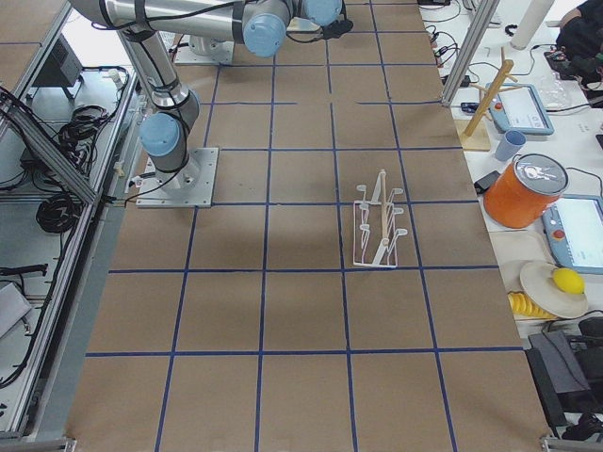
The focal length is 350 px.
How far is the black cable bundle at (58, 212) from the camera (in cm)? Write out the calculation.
Edge pixels: (49, 230), (67, 194)
Real size ≈ 21.9 cm
Size in pixels = √((67 − 49)² + (230 − 194)²) = 40 px
Depth = focal length × real size / size in pixels = 350 × 21.9 / 40 = 191.6 cm
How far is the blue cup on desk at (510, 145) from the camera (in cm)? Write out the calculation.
Edge pixels: (498, 158), (521, 132)
Real size ≈ 12.5 cm
Size in pixels = √((521 − 498)² + (158 − 132)²) = 35 px
Depth = focal length × real size / size in pixels = 350 × 12.5 / 35 = 125.0 cm
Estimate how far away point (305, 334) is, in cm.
96.7
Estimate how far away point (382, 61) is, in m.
1.553
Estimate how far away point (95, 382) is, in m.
0.909
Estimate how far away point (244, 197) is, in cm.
119.4
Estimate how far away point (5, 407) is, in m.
1.452
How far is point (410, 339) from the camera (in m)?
0.957
